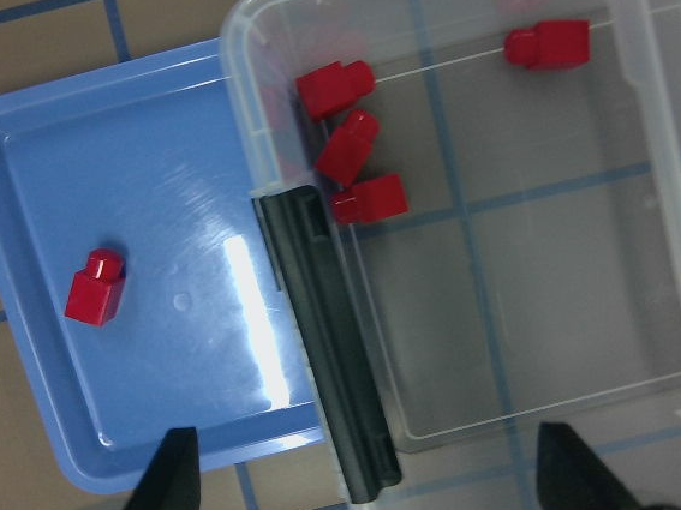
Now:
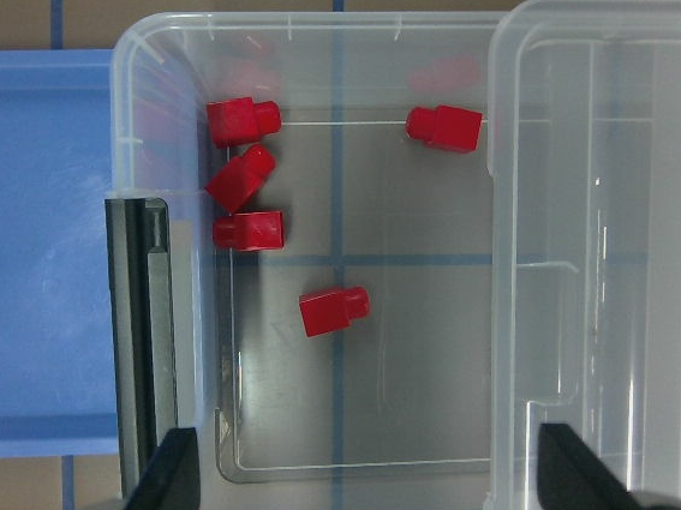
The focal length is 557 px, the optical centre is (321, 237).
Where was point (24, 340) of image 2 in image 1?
[169, 360]
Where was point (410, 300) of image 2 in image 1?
[546, 233]
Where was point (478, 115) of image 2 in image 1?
[584, 22]
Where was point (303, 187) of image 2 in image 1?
[409, 142]
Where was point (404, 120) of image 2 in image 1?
[499, 48]
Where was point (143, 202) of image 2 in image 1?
[296, 192]
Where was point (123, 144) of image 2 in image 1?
[257, 137]
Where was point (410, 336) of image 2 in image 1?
[553, 270]
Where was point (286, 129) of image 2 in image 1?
[377, 86]
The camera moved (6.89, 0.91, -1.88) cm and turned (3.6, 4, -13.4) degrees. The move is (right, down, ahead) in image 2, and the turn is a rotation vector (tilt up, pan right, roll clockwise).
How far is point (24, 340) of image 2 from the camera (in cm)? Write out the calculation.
In image 1: (169, 360)
Lens distortion: small
With the camera's turn undone = (169, 360) rotated by (-3.6, -4, 13.4) degrees = (94, 355)
Disparity in x = 94 - 24 = 70 px
Pixels from centre = 94 - 321 = -227 px
Depth = (focal length · move right - pixels from centre · move ahead) / disparity = (557 · 6.89 - (-227) · (-1.88)) / 70 = (3837.73 - 426.76) / 70 = 3410.97 / 70 = 48.7 cm
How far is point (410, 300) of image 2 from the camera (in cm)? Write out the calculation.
In image 1: (546, 233)
Lens distortion: small
With the camera's turn undone = (546, 233) rotated by (-3.6, -4, 13.4) degrees = (494, 314)
Disparity in x = 494 - 410 = 84 px
Pixels from centre = 494 - 321 = 173 px
Depth = (focal length · move right - pixels from centre · move ahead) / disparity = (557 · 6.89 - 173 · (-1.88)) / 84 = (3837.73 - (-325.24)) / 84 = 4162.97 / 84 = 49.6 cm
